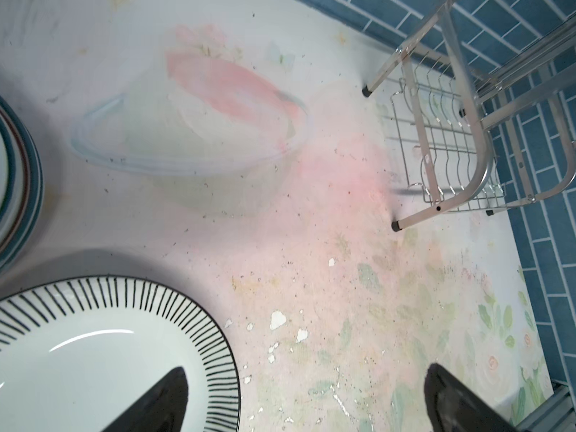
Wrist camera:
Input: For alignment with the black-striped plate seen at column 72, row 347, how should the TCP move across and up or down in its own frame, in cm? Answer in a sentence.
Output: It's 17.8 cm to the left and 6.8 cm down in the gripper's frame.
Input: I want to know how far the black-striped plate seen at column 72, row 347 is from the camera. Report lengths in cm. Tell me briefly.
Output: 18.4 cm, roughly.
